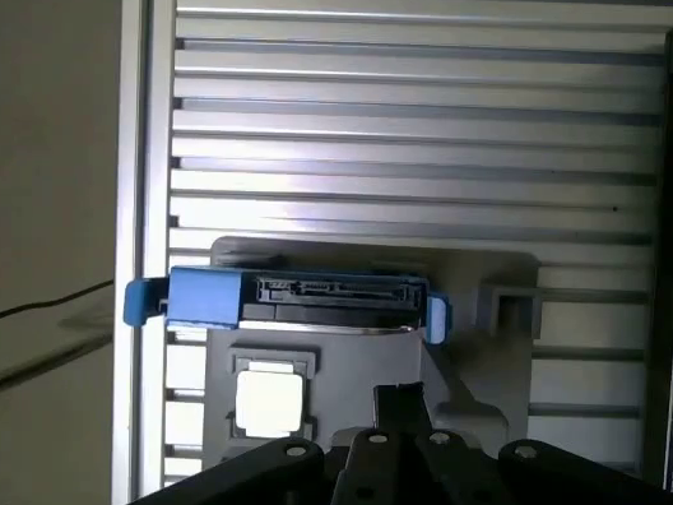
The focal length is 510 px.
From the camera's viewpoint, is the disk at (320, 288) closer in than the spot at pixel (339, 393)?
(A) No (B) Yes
(B) Yes
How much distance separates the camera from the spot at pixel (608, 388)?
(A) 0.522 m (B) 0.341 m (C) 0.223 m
(B) 0.341 m
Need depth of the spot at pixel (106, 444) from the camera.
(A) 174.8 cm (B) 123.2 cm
(B) 123.2 cm
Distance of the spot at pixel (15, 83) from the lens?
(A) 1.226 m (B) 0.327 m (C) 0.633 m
(A) 1.226 m
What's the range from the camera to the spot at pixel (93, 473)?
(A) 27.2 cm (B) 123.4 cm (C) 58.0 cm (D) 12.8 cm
(B) 123.4 cm
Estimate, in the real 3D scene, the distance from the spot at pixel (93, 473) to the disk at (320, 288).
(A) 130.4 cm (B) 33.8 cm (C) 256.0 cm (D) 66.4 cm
(A) 130.4 cm
